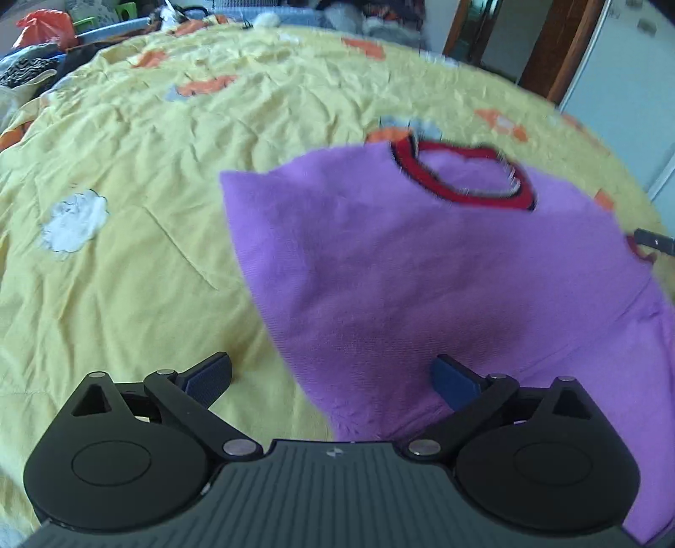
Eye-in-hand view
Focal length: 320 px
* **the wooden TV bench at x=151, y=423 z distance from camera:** can't see any wooden TV bench
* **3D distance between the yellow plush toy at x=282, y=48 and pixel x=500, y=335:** no yellow plush toy visible
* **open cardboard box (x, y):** no open cardboard box visible
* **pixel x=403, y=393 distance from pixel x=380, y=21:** 213.5 cm
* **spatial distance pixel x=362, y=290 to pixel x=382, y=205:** 8.4 cm
